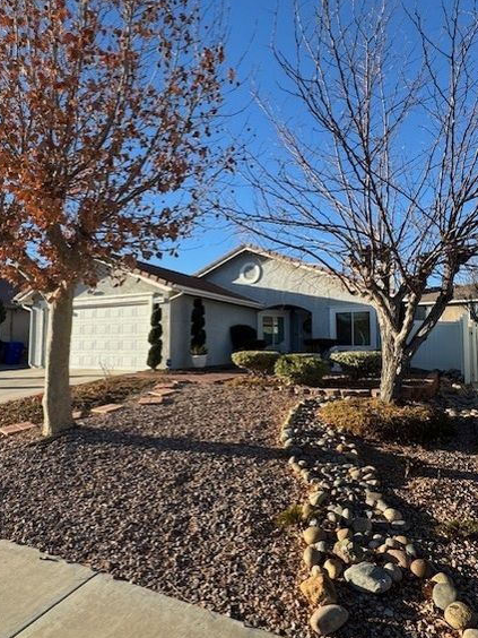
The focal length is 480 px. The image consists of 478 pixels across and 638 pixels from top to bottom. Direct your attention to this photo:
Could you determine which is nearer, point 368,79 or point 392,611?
point 392,611

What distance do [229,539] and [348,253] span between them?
14.8 ft

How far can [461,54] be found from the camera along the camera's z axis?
19.0 ft

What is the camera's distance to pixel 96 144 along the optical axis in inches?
225

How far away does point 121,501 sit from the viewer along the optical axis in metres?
4.18

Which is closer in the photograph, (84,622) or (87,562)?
(84,622)

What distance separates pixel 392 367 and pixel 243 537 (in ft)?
13.6

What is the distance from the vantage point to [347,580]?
2.96 metres

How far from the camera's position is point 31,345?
19136 millimetres

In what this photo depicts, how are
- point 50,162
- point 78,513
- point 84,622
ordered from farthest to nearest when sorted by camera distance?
point 50,162 → point 78,513 → point 84,622

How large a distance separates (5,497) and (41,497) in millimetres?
382

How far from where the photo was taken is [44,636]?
8.56ft

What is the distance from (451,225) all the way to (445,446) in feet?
8.72

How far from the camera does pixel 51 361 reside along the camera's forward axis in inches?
255

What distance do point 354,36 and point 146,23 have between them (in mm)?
2596

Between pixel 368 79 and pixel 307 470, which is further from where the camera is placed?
pixel 368 79

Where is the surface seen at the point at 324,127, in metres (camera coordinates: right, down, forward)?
(1.12, -2.49, 6.24)

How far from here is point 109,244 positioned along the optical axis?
6.11 m

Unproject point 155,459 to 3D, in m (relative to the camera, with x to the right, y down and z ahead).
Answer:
(-0.89, 1.50, 5.14)

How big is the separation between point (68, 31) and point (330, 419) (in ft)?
18.4

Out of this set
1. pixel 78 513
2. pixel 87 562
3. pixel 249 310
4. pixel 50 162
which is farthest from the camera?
pixel 249 310

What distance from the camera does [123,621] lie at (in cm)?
269

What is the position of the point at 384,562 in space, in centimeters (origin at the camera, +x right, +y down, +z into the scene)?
(95, 159, 316)
